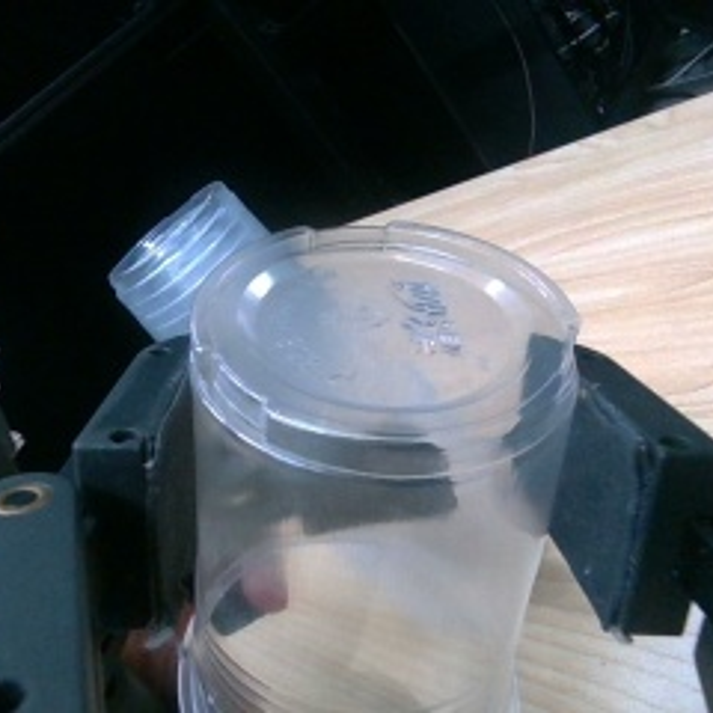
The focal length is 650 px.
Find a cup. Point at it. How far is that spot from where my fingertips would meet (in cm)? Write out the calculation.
Where the fingertips would meet: at (353, 393), depth: about 11.2 cm
Cup: at (384, 378), depth: about 8.4 cm
Forward = object depth - fingertip depth = 8.4 - 11.2 = -2.8 cm
Right of the fingertips: about 0.2 cm
Down from the fingertips: about -0.4 cm
Total distance = sqrt(forward^2 + right^2 + down^2) = sqrt((-2.8)^2 + 0.2^2 + (-0.4)^2) = 2.8 cm
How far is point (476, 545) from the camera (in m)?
0.086
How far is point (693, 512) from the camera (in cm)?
7.3
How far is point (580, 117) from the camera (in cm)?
154.8
